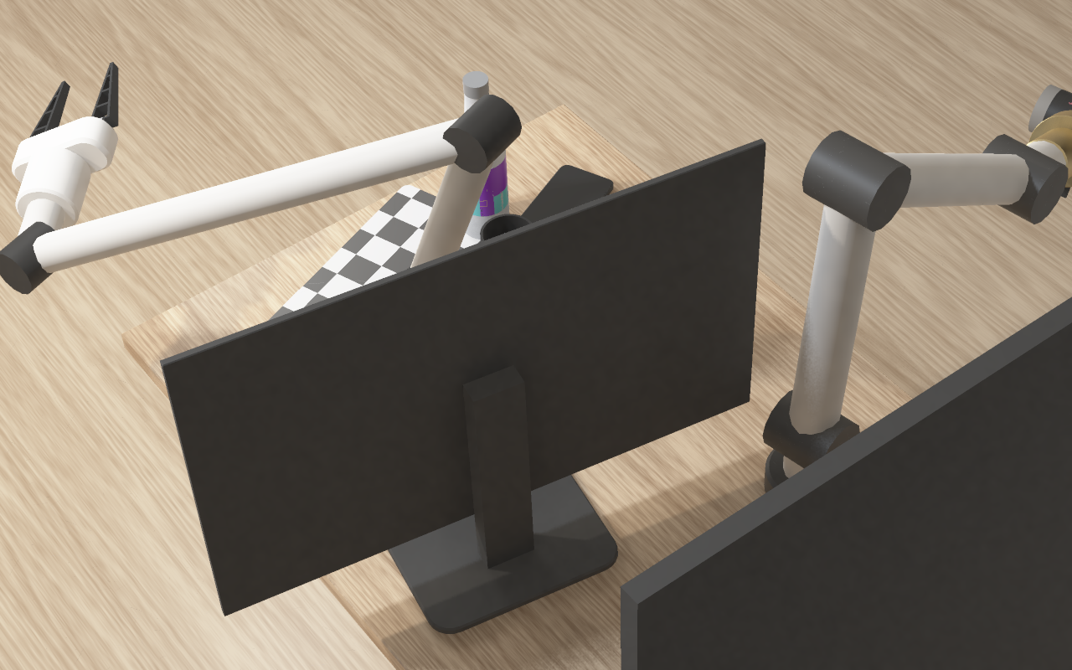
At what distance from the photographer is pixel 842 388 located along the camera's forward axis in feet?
6.985

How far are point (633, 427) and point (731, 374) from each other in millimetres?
120

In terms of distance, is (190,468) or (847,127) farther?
(847,127)

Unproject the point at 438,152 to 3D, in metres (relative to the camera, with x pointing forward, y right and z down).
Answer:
(2.104, -0.099, -0.186)

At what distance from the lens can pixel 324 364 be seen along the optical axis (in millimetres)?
1903

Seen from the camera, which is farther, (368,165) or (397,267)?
(397,267)

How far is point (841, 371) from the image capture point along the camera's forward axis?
210.5cm

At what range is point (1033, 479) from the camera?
1810mm

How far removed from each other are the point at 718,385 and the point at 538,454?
215 mm

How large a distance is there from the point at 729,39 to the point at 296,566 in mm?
2038

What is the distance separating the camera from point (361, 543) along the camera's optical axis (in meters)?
2.108

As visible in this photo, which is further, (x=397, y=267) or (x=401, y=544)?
(x=397, y=267)

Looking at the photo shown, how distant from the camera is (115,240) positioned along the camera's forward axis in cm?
223.8

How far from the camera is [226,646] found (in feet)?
9.758

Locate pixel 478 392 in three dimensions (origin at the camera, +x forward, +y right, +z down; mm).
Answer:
(2003, -56, 56)

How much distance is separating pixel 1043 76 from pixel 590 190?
1486mm

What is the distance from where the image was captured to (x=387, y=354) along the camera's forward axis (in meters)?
1.933
